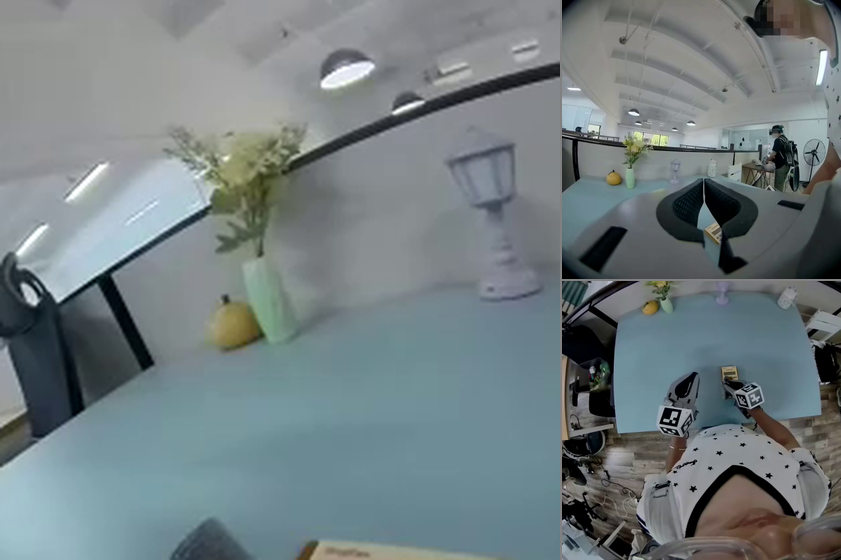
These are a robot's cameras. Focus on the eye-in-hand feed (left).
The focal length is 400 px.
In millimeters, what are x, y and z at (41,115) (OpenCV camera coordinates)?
(-1673, -1353, 2835)

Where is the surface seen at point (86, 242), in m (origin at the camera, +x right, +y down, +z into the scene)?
(-2.963, -0.735, 6.117)

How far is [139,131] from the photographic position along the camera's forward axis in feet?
11.817

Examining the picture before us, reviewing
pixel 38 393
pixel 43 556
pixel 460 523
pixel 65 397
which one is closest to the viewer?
pixel 460 523

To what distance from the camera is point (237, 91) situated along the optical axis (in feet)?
16.008

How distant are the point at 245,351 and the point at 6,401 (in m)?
1.335

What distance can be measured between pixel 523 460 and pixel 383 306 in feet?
1.384

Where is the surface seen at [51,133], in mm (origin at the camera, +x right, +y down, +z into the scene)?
(-1616, -1206, 2880)

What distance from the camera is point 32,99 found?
281.0 cm

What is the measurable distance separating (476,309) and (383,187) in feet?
0.768

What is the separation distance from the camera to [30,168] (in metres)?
2.704

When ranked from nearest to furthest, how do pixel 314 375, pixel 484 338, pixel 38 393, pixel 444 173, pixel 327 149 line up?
pixel 484 338 < pixel 314 375 < pixel 444 173 < pixel 327 149 < pixel 38 393

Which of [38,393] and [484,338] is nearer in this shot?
[484,338]

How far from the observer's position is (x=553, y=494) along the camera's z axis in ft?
0.501

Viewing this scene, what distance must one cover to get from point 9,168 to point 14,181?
0.205 meters

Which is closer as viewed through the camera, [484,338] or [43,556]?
[43,556]

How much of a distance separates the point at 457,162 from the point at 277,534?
42.7cm

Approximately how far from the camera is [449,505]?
0.167m

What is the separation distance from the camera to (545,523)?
0.137 m

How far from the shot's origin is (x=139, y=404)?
1.813 feet

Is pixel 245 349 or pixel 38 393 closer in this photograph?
pixel 245 349

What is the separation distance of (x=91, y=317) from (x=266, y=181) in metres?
0.638

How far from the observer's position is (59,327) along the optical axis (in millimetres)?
789
